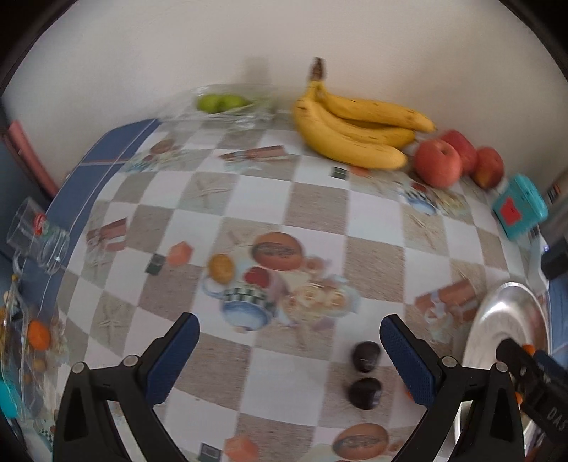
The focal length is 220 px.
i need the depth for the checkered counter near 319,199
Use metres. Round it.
0.24 metres.
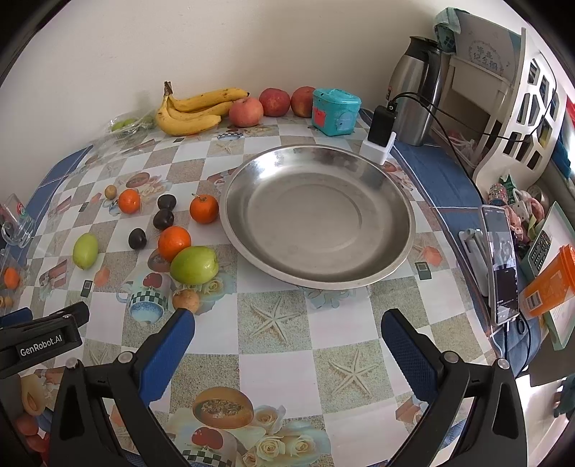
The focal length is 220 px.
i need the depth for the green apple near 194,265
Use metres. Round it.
0.20 metres.
